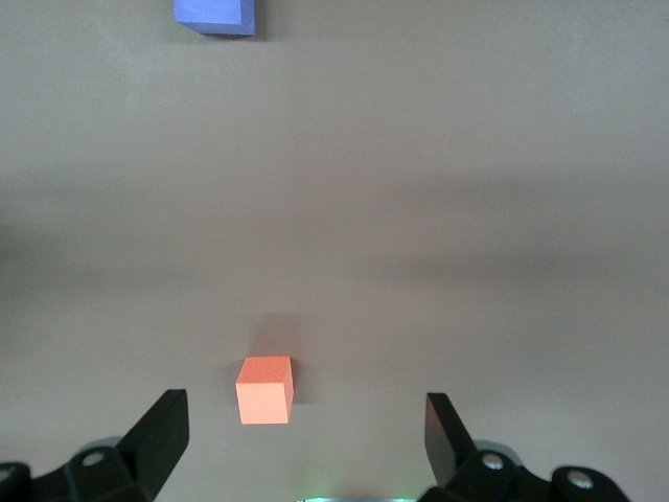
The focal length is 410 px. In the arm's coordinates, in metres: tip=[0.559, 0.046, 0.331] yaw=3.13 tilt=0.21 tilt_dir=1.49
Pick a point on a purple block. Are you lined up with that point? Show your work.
Purple block: at (213, 16)
Spot straight below the gripper: (329, 212)
Offset right in the image ~ -0.100 m
Offset up in the image ~ 0.196 m
Image right, in the arm's axes = (cos(yaw), sin(yaw)) = (cos(3.13), sin(3.13)) = (-1.000, 0.012)
Image up, in the arm's axes = (-sin(yaw), cos(yaw)) = (-0.012, -1.000)
Move = offset right * image right + offset up * image up = -0.100 * (-1.000, 0.012) + 0.196 * (-0.012, -1.000) = (0.098, -0.197) m
Goal = tip + move = (0.559, 0.046) + (0.098, -0.197) = (0.657, -0.151) m
Distance to move = sqrt(0.098**2 + (-0.197)**2) = 0.220 m
Lined up (within 0.02 m)? 0.220 >= 0.02, so no
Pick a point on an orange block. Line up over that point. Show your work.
Orange block: at (263, 388)
Spot straight below the gripper: (329, 212)
Offset right in the image ~ -0.083 m
Offset up in the image ~ -0.211 m
Image right, in the arm's axes = (cos(yaw), sin(yaw)) = (cos(3.13), sin(3.13)) = (-1.000, 0.012)
Image up, in the arm's axes = (-sin(yaw), cos(yaw)) = (-0.012, -1.000)
Move = offset right * image right + offset up * image up = -0.083 * (-1.000, 0.012) + (-0.211) * (-0.012, -1.000) = (0.086, 0.210) m
Goal = tip + move = (0.559, 0.046) + (0.086, 0.210) = (0.645, 0.256) m
Distance to move = sqrt(0.086**2 + 0.210**2) = 0.227 m
Lined up to begin with (within 0.02 m)? 0.227 >= 0.02, so no
